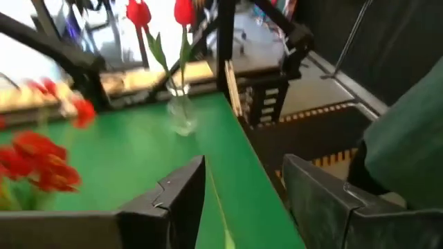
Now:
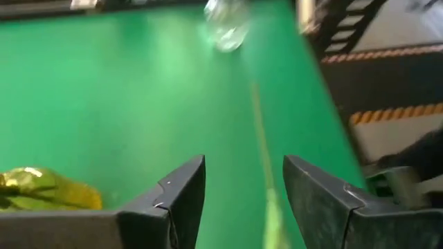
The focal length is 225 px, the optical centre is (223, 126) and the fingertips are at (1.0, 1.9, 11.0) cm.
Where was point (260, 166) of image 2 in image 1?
[218, 215]
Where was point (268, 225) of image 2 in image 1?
[227, 247]
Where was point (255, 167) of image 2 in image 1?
[214, 216]
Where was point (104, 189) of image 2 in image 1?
out of view
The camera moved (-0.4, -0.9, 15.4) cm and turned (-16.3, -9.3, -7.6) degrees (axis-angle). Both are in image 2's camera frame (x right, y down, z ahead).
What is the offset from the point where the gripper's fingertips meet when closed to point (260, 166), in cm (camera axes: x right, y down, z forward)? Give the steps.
In image 1: (218, 215)
Lens distortion: small, but the shift is too small to rely on once the turn is undone
Estimated depth ~ 31.2 cm
Right of the camera = (x - centre x) * depth / focal length = (260 - 223) * 31.2 / 225 = 5.1 cm
Down from the camera = (y - centre y) * depth / focal length = (166 - 126) * 31.2 / 225 = 5.5 cm
From the fingertips = (right, down, depth) - fingertips = (5.1, 5.5, 31.2) - (1.0, 1.9, 11.0) = (4.1, 3.6, 20.2) cm
If I closed now, would that point be between the fingertips? no
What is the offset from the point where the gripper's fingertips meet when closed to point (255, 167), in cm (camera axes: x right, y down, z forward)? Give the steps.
In image 1: (214, 216)
Lens distortion: small, but the shift is too small to rely on once the turn is undone
Estimated depth ~ 31.1 cm
Right of the camera = (x - centre x) * depth / focal length = (255 - 223) * 31.1 / 225 = 4.4 cm
Down from the camera = (y - centre y) * depth / focal length = (167 - 126) * 31.1 / 225 = 5.7 cm
From the fingertips = (right, down, depth) - fingertips = (4.4, 5.7, 31.1) - (1.0, 1.9, 11.0) = (3.4, 3.8, 20.1) cm
If I closed now, would that point be between the fingertips? no
